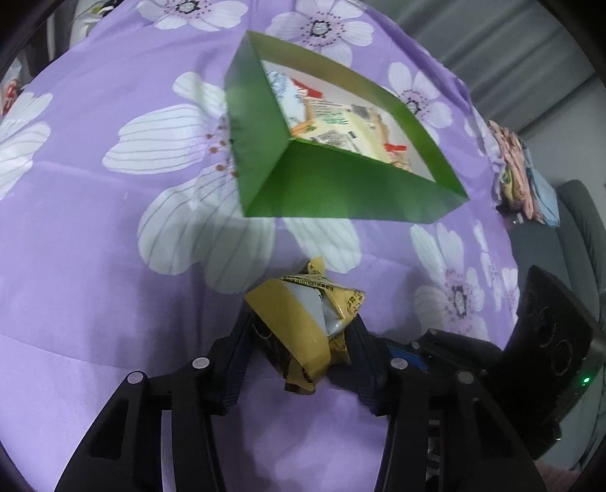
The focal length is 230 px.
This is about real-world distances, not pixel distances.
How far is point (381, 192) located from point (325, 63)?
0.20 metres

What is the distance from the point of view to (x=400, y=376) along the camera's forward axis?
6.6 cm

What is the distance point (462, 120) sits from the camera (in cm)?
44.8

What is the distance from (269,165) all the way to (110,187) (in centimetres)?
10.1

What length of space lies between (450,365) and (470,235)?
1.249 ft

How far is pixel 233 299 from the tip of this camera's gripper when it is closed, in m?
0.04

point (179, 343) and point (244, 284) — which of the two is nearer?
point (179, 343)

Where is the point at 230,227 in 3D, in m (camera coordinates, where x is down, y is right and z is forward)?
(-0.019, -0.043, 0.139)

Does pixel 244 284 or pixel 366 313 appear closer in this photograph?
pixel 244 284

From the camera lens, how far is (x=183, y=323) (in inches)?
4.04

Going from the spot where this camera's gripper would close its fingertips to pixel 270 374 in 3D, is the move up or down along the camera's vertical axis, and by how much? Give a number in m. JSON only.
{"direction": "down", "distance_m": 0.027}

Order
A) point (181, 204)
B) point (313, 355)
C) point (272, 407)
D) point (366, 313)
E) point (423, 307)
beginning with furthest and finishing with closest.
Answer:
point (423, 307) → point (366, 313) → point (181, 204) → point (272, 407) → point (313, 355)

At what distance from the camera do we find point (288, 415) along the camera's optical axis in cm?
10.6

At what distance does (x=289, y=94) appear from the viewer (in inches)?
6.58

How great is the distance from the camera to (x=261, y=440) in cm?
9.3

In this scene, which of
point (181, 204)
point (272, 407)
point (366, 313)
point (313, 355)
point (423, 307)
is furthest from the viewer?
point (423, 307)

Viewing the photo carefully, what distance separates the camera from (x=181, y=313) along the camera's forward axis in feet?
0.34

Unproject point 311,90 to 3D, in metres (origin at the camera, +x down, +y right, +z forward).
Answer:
(-0.210, 0.013, 0.237)

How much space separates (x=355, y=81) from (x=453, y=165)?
42.3 cm

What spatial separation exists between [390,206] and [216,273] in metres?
0.15

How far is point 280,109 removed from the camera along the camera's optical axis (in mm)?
98

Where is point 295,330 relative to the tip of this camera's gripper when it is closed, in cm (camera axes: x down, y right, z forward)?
(-0.8, -0.2, -4.7)

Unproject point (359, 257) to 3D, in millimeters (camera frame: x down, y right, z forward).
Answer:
(-1, 48, 186)

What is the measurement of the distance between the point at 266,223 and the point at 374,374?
11.6cm

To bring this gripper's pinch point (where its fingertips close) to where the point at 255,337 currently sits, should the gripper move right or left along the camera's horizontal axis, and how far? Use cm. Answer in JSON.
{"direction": "left", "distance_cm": 2.1}

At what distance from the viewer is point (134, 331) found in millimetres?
87

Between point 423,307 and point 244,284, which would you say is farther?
point 423,307
